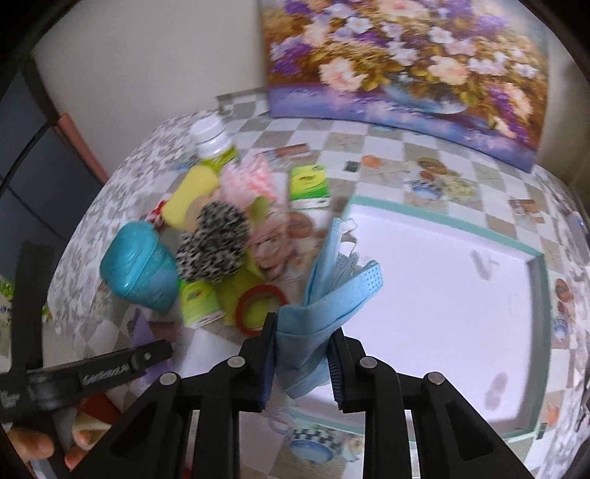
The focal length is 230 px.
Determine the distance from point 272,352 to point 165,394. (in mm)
About 50 millimeters apart.
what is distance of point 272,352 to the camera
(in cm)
The camera is 9 centimeters from point 272,352.
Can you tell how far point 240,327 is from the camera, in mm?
215 millimeters or so.
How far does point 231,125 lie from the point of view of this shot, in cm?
Roughly 45 centimeters from the viewpoint.
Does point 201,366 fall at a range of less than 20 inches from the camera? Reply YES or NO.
YES
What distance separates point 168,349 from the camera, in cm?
Depth: 17 centimeters.
